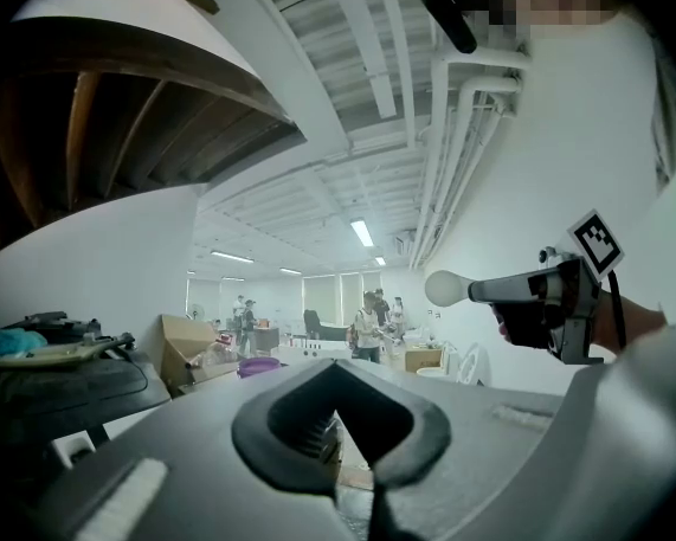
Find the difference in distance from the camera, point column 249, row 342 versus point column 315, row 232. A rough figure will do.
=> The extra depth of point column 249, row 342 over point column 315, row 232 is 3 ft.
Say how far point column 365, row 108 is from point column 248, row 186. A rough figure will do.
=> The segment joining point column 365, row 108 and point column 248, row 186 has a length of 4 ft.
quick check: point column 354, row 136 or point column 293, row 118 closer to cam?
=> In the depth comparison of point column 354, row 136 and point column 293, row 118, the closer one is point column 293, row 118.
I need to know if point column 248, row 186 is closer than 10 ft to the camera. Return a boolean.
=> true
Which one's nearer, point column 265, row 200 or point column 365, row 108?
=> Of point column 265, row 200 and point column 365, row 108, the one in front from the camera's view is point column 365, row 108.
